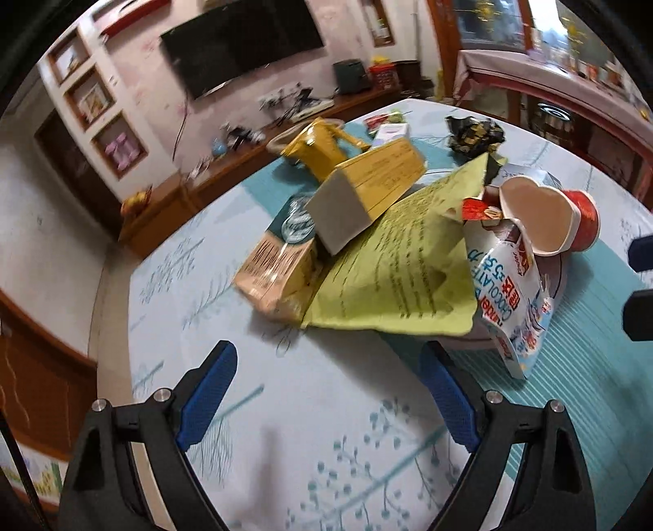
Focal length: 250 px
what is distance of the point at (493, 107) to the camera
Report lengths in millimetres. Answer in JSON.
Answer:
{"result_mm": 1453}
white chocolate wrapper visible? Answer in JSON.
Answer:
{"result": true}
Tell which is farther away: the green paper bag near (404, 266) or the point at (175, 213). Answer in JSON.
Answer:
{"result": "point at (175, 213)"}
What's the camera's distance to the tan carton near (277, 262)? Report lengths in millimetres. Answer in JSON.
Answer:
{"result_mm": 182}
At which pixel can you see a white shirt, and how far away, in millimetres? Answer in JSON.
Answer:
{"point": null, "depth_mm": null}
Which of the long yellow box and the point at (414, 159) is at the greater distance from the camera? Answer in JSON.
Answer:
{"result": "point at (414, 159)"}
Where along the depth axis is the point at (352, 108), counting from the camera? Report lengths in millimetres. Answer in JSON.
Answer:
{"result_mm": 1455}
